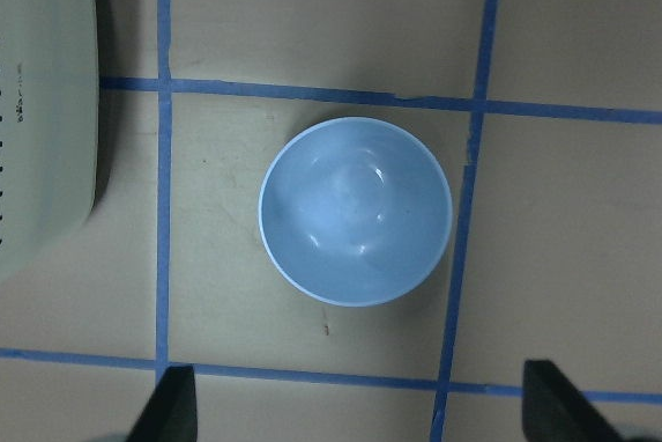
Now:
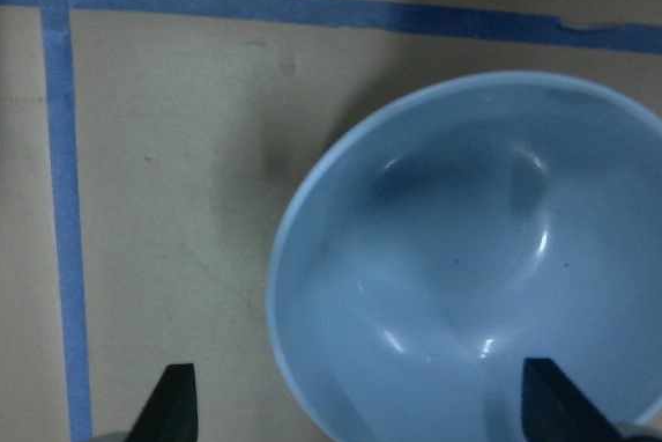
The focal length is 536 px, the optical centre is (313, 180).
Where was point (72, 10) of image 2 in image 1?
[172, 93]
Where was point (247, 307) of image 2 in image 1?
[252, 238]
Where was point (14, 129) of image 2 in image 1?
[142, 147]
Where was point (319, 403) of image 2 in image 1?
[283, 267]
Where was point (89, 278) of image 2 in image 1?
[172, 222]
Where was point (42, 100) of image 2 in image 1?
[156, 133]
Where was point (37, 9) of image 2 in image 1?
[157, 92]
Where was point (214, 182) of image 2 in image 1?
[235, 172]
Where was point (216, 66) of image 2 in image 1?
[237, 117]
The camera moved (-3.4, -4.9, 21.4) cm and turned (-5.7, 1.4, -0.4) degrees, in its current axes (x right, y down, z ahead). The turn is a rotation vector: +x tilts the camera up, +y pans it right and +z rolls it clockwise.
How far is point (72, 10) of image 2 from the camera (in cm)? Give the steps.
In image 1: (172, 93)
Lens distortion: small
Corrected for the turn = (172, 93) rotated by (5.7, -1.4, 0.4) degrees = (155, 35)
Shift in x = 155 - 72 = 83 px
Pixels from centre = 155 - 313 = -158 px
Depth = (focal length * move right - pixels from centre * move ahead) / shift = (536 * (-3.4) - (-158) * 21.4) / 83 = (-1822.4 - (-3381.2)) / 83 = 1558.8 / 83 = 18.8 cm
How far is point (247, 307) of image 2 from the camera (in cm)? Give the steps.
In image 1: (252, 238)
Lens distortion: small
Corrected for the turn = (252, 238) rotated by (5.7, -1.4, 0.4) degrees = (239, 184)
Shift in y = 184 - 307 = -123 px
Pixels from centre = 184 - 180 = 4 px
Depth = (focal length * move down - pixels from centre * move ahead) / shift = (536 * (-4.9) - 4 * 21.4) / (-123) = (-2626.4 - 85.6) / (-123) = -2712 / (-123) = 22.0 cm
